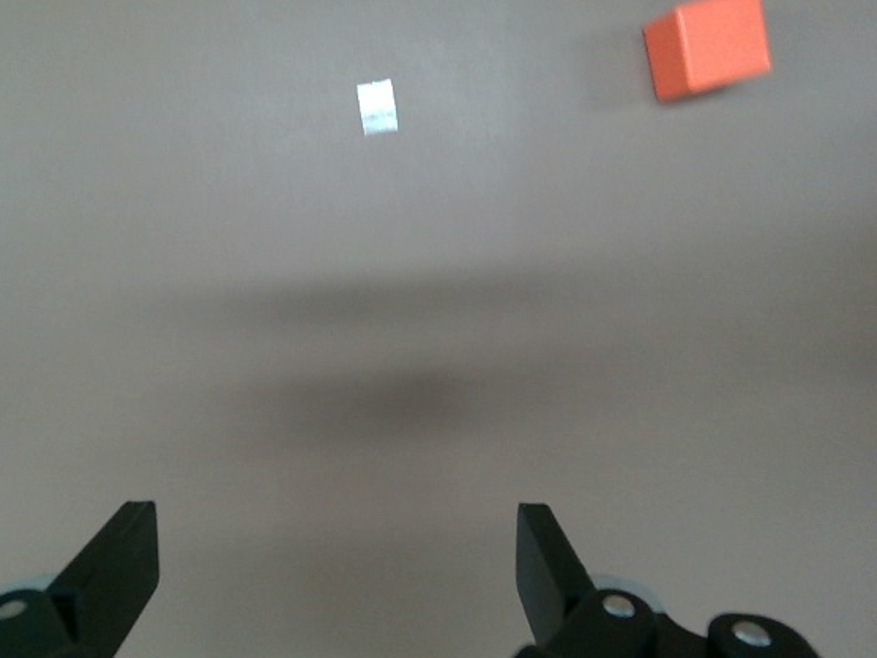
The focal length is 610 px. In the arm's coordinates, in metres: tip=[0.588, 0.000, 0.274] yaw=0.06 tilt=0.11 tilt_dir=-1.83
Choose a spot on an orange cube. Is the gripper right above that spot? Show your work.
Orange cube: pixel (710, 43)
Where the gripper would land: (375, 299)
Gap right in the image ≈ 0.203 m
Gap up in the image ≈ 0.161 m
Image right, in the arm's axes = (cos(yaw), sin(yaw)) = (cos(0.06), sin(0.06)) = (0.998, 0.060)
Image up, in the arm's axes = (-sin(yaw), cos(yaw)) = (-0.060, 0.998)
Move = gap right × image right + gap up × image up = 0.203 × (0.998, 0.060) + 0.161 × (-0.060, 0.998) = (0.193, 0.173) m
Target = tip + move = (0.588, 0.000) + (0.193, 0.173) = (0.781, 0.173) m
Distance to move = √(0.193² + 0.173²) = 0.259 m
Lined up (within 0.02 m)? 0.259 ≥ 0.02, so no
